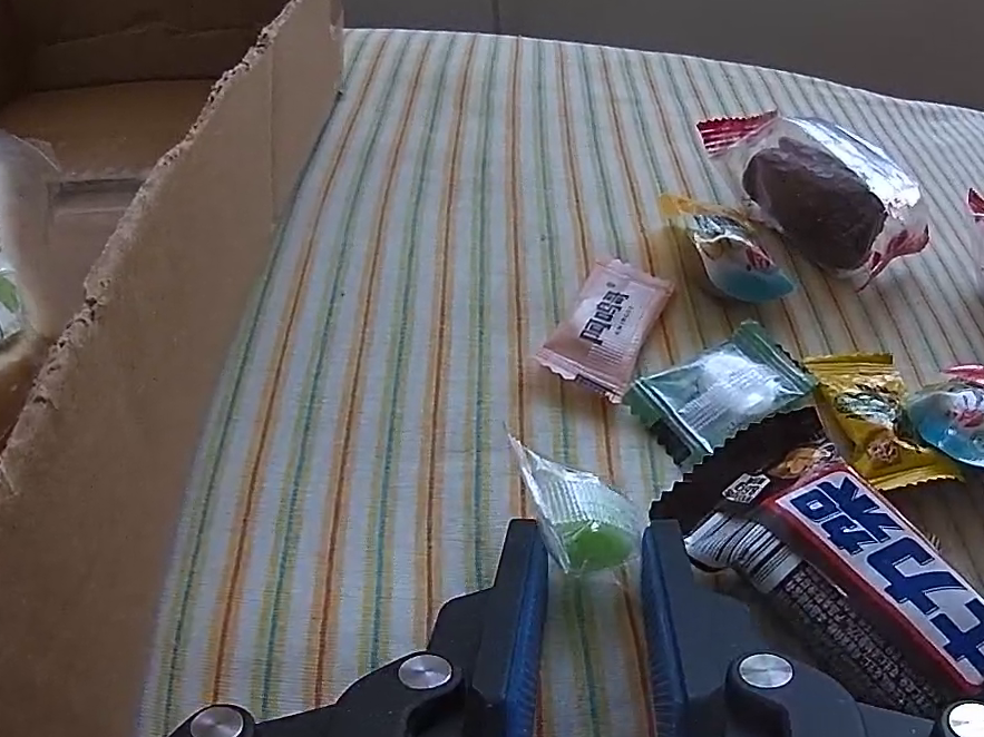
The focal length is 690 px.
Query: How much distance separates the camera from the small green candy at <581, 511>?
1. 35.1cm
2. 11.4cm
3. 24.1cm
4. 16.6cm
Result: 2
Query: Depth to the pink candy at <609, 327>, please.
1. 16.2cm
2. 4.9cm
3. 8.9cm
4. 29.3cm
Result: 1
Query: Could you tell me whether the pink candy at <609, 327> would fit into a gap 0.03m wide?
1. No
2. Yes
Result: 2
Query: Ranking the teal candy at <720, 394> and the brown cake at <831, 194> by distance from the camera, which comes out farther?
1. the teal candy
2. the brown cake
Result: 2
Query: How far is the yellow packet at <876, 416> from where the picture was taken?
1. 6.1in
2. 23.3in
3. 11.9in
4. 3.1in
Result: 1
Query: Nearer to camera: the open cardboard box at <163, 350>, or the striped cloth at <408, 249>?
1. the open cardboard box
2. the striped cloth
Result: 1
